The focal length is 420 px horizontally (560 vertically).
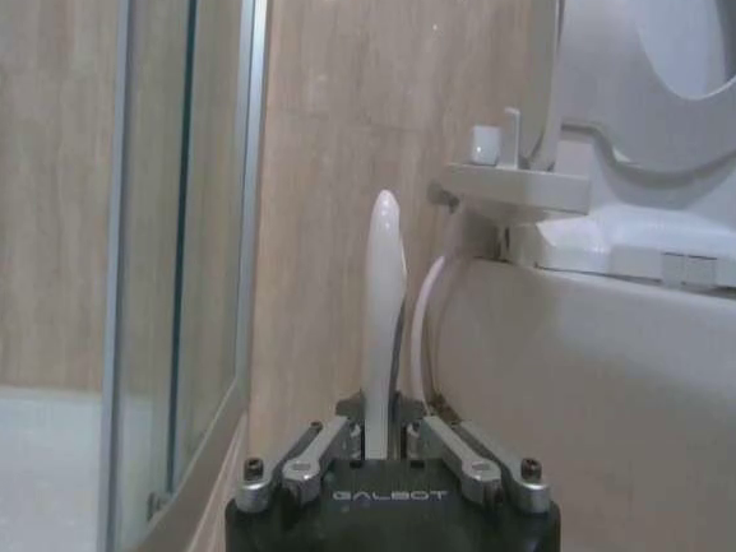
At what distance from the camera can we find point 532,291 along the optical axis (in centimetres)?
50.0

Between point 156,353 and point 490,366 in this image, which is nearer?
point 156,353

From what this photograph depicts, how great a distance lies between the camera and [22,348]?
2.633ft

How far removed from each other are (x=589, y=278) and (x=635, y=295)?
5.9cm

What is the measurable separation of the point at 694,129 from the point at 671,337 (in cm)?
34.6

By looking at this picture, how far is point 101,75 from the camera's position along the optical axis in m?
0.80

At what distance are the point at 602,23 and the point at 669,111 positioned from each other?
0.13 meters

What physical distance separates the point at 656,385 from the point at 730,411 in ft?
0.17

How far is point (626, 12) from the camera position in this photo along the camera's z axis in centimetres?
54.0

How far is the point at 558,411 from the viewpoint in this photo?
0.47 meters

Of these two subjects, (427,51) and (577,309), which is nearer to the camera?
(577,309)

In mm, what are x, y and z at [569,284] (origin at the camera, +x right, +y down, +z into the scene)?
(216, 7, 448)

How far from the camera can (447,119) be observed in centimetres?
89.6

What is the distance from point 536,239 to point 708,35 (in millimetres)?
396

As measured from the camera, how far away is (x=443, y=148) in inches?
35.25

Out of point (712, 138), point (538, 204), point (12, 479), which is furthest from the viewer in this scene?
point (12, 479)

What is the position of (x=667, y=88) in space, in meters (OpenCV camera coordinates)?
(0.392, -0.184, 0.547)

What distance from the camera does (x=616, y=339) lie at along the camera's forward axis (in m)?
0.39

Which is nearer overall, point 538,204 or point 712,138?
point 538,204

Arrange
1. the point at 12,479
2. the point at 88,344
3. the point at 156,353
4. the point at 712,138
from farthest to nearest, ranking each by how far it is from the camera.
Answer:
the point at 88,344 > the point at 12,479 > the point at 712,138 > the point at 156,353

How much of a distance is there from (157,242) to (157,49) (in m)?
0.15

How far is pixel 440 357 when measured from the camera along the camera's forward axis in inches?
28.98

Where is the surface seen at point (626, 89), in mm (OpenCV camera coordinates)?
(339, -183, 547)
